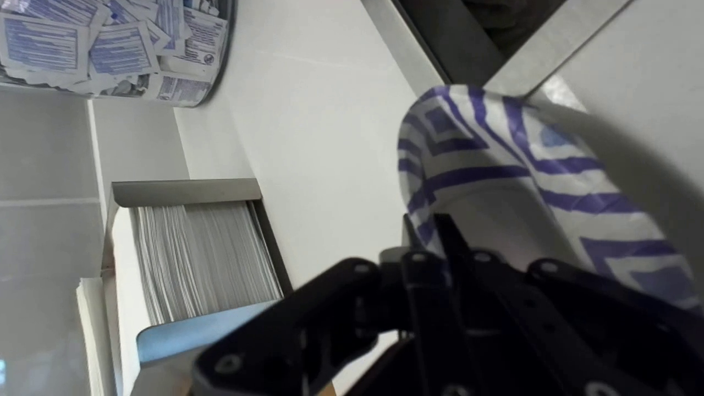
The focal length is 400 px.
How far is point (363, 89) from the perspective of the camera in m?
0.241

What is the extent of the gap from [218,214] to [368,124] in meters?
0.163

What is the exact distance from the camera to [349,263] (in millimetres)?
123

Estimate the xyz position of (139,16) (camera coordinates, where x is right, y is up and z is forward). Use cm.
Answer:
(-18.5, 15.7, 34.7)

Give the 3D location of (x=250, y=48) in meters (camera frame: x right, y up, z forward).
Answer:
(-0.095, 0.137, 0.366)

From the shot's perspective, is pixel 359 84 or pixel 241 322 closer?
pixel 359 84

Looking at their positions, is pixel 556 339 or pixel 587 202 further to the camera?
pixel 587 202

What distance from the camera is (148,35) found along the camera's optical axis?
1.174 ft

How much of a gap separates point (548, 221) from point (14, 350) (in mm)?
459

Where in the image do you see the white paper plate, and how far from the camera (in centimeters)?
(506, 209), 16.6 centimeters

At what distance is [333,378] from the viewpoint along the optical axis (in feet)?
0.359

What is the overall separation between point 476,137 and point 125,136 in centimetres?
51.0

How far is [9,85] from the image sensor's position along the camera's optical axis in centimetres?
36.4

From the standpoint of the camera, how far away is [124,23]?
34.4 cm

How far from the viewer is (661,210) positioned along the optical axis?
0.127 metres

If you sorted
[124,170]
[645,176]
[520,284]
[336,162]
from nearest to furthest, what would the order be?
[520,284] < [645,176] < [336,162] < [124,170]

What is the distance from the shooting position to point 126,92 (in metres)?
0.404

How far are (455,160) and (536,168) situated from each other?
0.124 ft
